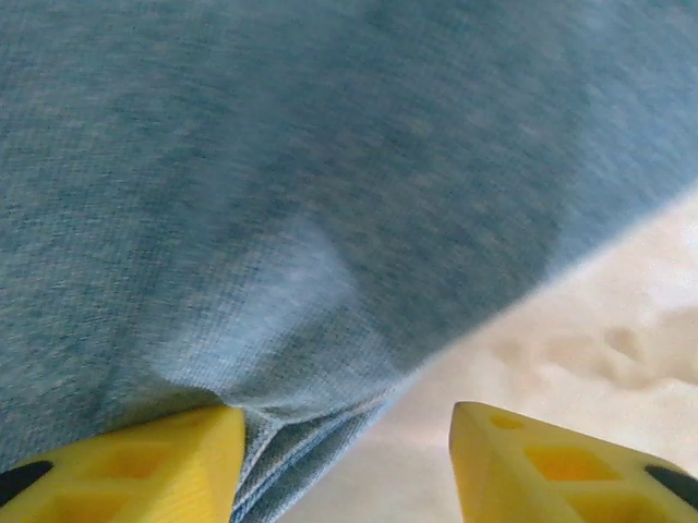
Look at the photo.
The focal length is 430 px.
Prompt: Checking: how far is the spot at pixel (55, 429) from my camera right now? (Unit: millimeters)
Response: 84 mm

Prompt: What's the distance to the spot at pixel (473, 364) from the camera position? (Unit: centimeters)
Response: 11.9 cm

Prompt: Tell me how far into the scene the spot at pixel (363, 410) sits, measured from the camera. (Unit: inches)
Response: 4.2 in

